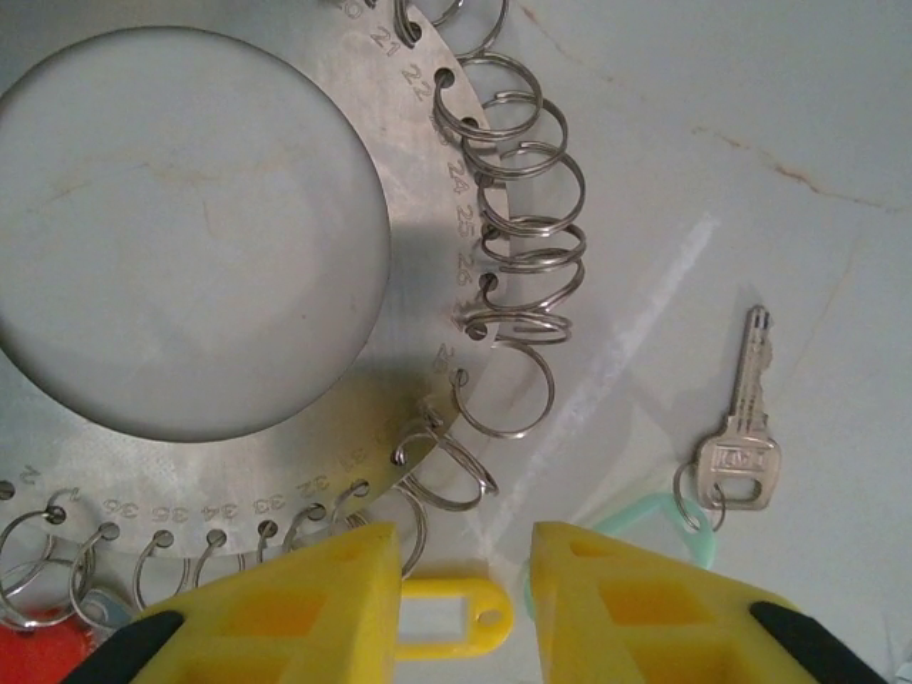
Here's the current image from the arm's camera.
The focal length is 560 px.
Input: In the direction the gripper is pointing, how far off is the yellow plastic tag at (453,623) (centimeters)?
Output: 2.7
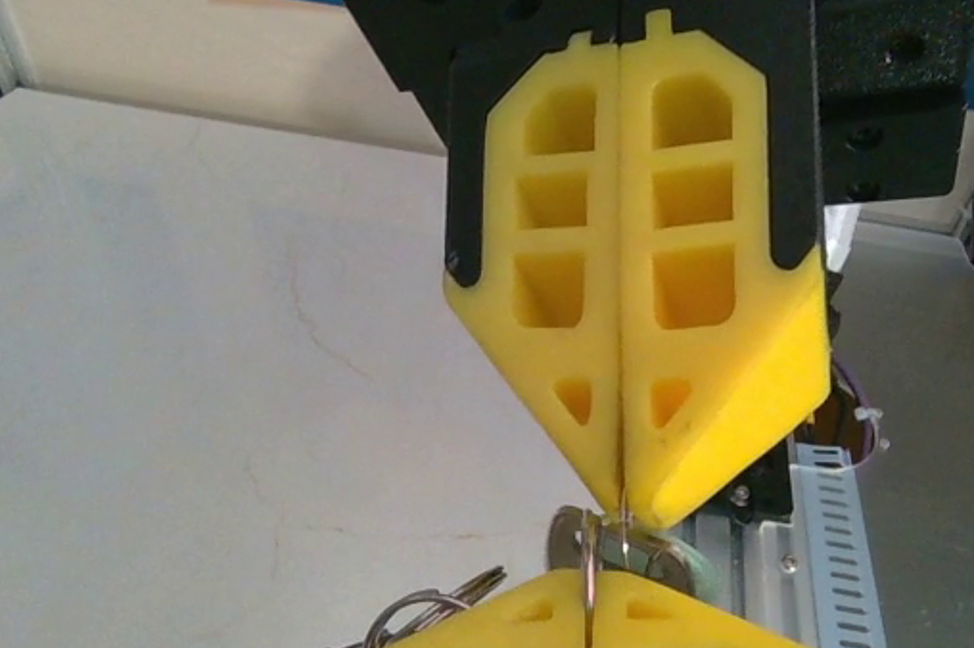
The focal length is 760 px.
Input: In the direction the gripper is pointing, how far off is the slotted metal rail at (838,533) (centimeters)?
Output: 30.7
